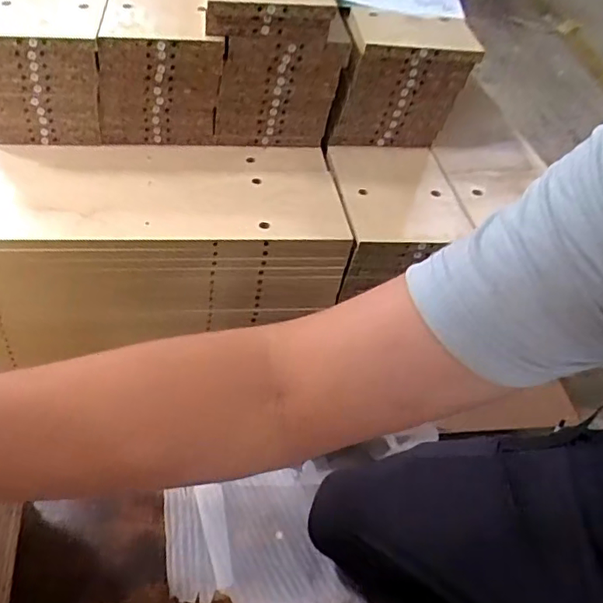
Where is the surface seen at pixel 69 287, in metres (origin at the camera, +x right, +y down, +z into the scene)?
(-0.307, -0.019, 0.717)

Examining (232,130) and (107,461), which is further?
(232,130)

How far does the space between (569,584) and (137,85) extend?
0.802 metres

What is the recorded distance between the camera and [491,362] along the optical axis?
0.264 metres

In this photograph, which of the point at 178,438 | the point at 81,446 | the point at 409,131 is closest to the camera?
the point at 81,446

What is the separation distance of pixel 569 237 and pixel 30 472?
0.247 metres

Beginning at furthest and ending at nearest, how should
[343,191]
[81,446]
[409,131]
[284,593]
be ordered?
[409,131] → [343,191] → [284,593] → [81,446]

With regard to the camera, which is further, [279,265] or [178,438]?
[279,265]

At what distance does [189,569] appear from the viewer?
0.676 m

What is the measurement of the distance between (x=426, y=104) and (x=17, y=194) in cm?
61.2

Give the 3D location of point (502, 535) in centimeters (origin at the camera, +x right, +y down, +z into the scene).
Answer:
(21.2, 25.0, 60.8)

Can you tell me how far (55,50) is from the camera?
723 mm

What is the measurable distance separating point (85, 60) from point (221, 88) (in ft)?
0.617

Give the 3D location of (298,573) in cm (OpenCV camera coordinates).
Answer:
(-0.4, 34.6, 69.2)

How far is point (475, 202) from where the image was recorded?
0.860 meters

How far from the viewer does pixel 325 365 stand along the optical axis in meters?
0.279

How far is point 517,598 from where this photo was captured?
566 mm

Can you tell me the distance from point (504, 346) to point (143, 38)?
676 millimetres

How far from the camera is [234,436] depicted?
11.09 inches

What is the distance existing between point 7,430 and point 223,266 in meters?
0.524

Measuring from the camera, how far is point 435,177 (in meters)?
0.896

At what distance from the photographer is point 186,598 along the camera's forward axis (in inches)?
25.68

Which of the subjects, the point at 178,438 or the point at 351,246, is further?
the point at 351,246
